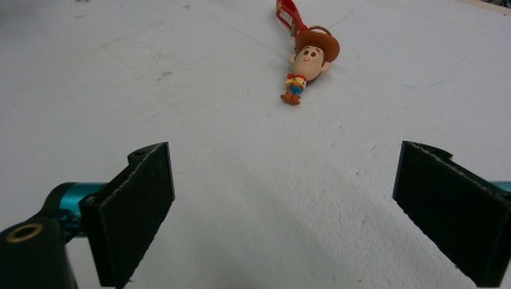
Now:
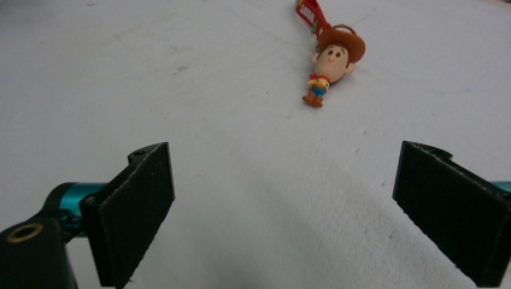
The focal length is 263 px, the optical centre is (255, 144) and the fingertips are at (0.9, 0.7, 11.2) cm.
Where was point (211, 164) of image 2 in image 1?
[194, 162]
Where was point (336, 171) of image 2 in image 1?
[313, 163]
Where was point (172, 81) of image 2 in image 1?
[157, 86]
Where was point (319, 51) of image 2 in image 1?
[297, 52]
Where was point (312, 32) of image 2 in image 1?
[291, 35]
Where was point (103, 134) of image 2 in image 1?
[93, 137]
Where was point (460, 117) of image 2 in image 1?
[432, 109]
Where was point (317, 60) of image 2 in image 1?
[294, 61]
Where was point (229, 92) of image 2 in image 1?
[211, 94]
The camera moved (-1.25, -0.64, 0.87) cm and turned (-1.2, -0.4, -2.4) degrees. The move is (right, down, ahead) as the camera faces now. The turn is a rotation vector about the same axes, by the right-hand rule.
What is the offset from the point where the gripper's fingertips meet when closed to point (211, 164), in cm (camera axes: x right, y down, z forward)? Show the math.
Match in image 1: (194, 162)
Lens distortion: small
Without the rotation = (194, 162) rotated by (1.2, 0.4, 2.4) degrees = (195, 154)
Parallax in x = 195 - 211 = -16 px
Pixels from centre = 195 - 255 = -60 px
Depth = (focal length · move right - pixels from centre · move ahead) / parallax = (263 · (-1.25) - (-60) · 0.87) / (-16) = (-328.75 - (-52.2)) / (-16) = -276.55 / (-16) = 17.3 cm
Right of the camera = (x - centre x) · depth / focal length = (211 - 255) · 17.3 / 263 = -2.9 cm
Down from the camera = (y - centre y) · depth / focal length = (164 - 144) · 17.3 / 263 = 1.3 cm
Offset = (right, down, depth) - fingertips = (-2.9, 1.3, 17.3) - (0.9, 0.7, 11.2) = (-3.8, 0.6, 6.1) cm
Between the fingers? no
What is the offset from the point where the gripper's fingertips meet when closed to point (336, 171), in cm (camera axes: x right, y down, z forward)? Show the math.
Match in image 1: (313, 163)
Lens distortion: small
Without the rotation = (313, 163) rotated by (1.2, 0.4, 2.4) degrees = (314, 160)
Parallax in x = 314 - 336 = -22 px
Pixels from centre = 314 - 255 = 59 px
Depth = (focal length · move right - pixels from centre · move ahead) / parallax = (263 · (-1.25) - 59 · 0.87) / (-22) = (-328.75 - 51.33) / (-22) = -380.08 / (-22) = 17.3 cm
Right of the camera = (x - centre x) · depth / focal length = (336 - 255) · 17.3 / 263 = 5.3 cm
Down from the camera = (y - centre y) · depth / focal length = (171 - 144) · 17.3 / 263 = 1.8 cm
Offset = (right, down, depth) - fingertips = (5.3, 1.8, 17.3) - (0.9, 0.7, 11.2) = (4.4, 1.1, 6.1) cm
Between the fingers? no
